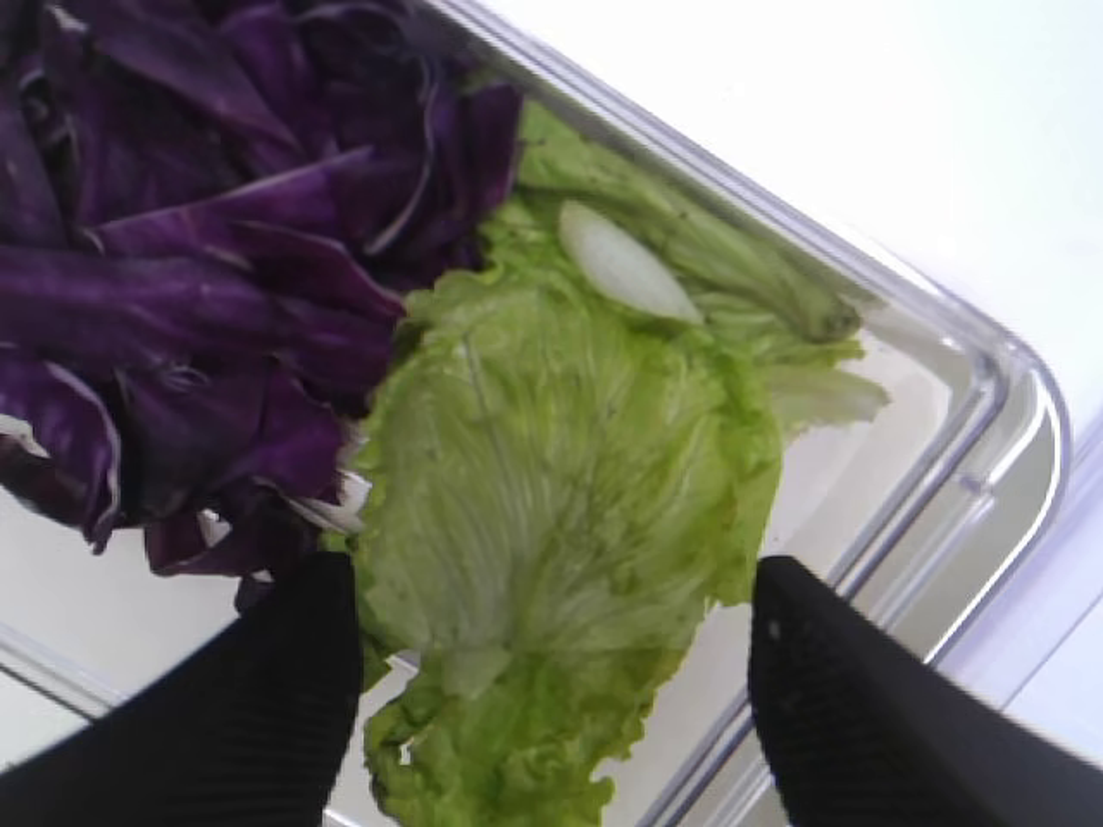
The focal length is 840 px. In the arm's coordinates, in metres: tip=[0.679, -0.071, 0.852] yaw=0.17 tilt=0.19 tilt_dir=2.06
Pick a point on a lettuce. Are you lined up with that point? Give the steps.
Lettuce: pixel (560, 519)
Going straight down, the gripper lands at: (565, 528)
Error right in the picture: about -0.001 m
Error up in the picture: about 0.002 m
Picture right, in the arm's axes = (cos(yaw), sin(yaw)) = (cos(0.17), sin(0.17)) = (0.986, 0.169)
Picture up, in the arm's axes = (-sin(yaw), cos(yaw)) = (-0.169, 0.986)
Move = error right * picture right + error up * picture up = -0.001 * (0.986, 0.169) + 0.002 * (-0.169, 0.986) = (-0.001, 0.002) m
Target = tip + move = (0.679, -0.071) + (-0.001, 0.002) = (0.678, -0.069) m
Length of the move = sqrt((-0.001)^2 + 0.002^2) = 0.002 m
Lined up (within 0.02 m)? 0.002 < 0.02, so yes
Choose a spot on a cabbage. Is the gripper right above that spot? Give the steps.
Cabbage: pixel (192, 259)
Going straight down, the gripper lands at: (565, 528)
Error right in the picture: about -0.066 m
Error up in the picture: about 0.048 m
Picture right, in the arm's axes = (cos(yaw), sin(yaw)) = (cos(0.17), sin(0.17)) = (0.986, 0.169)
Picture up, in the arm's axes = (-sin(yaw), cos(yaw)) = (-0.169, 0.986)
Move = error right * picture right + error up * picture up = -0.066 * (0.986, 0.169) + 0.048 * (-0.169, 0.986) = (-0.073, 0.036) m
Target = tip + move = (0.679, -0.071) + (-0.073, 0.036) = (0.606, -0.035) m
Length of the move = sqrt((-0.073)^2 + 0.036^2) = 0.081 m
Lined up (within 0.02 m)? 0.081 >= 0.02, so no
